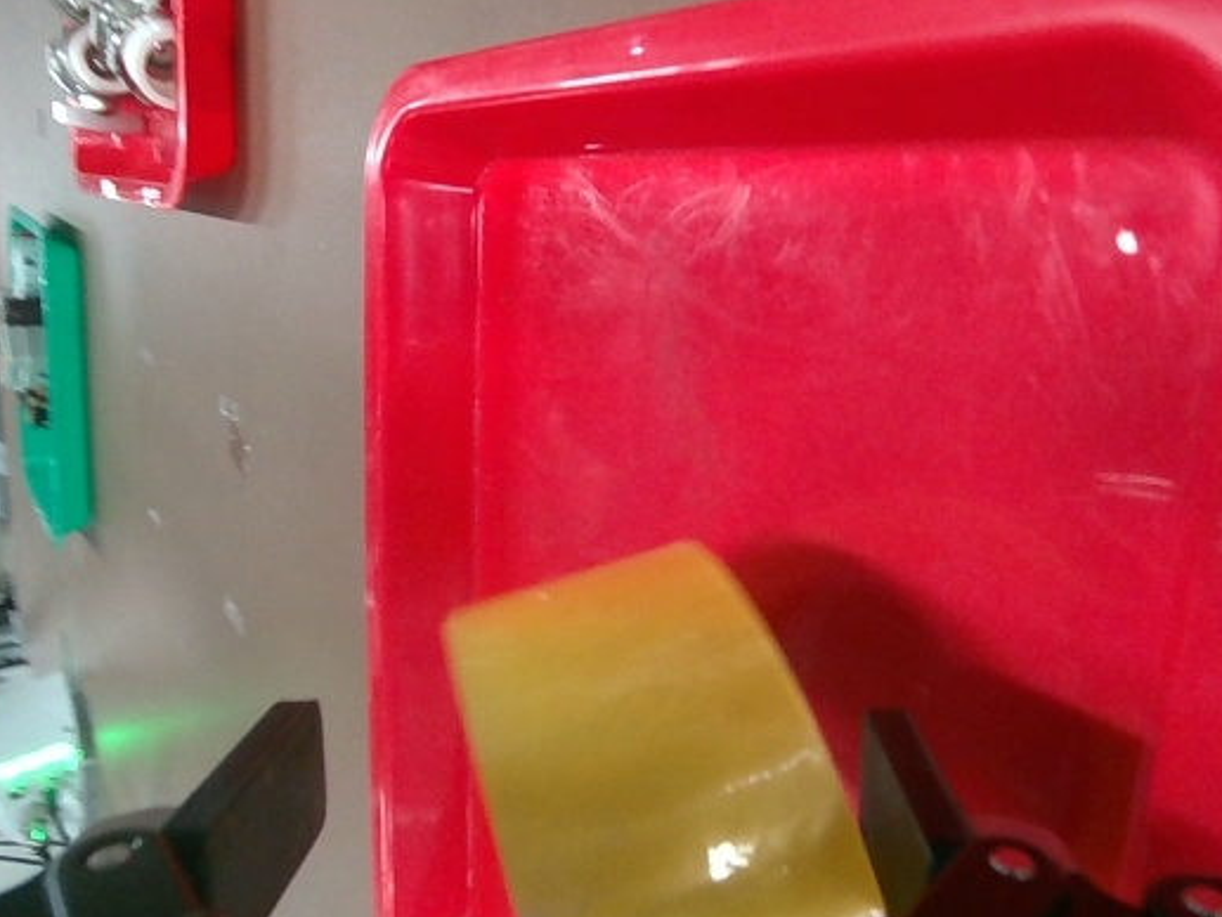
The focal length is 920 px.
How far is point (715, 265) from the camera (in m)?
0.213
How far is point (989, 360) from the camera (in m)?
0.162
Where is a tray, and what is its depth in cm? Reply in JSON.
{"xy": [892, 348], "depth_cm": 17.8}
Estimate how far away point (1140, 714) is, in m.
0.148
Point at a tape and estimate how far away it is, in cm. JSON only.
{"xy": [655, 774], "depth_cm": 14.4}
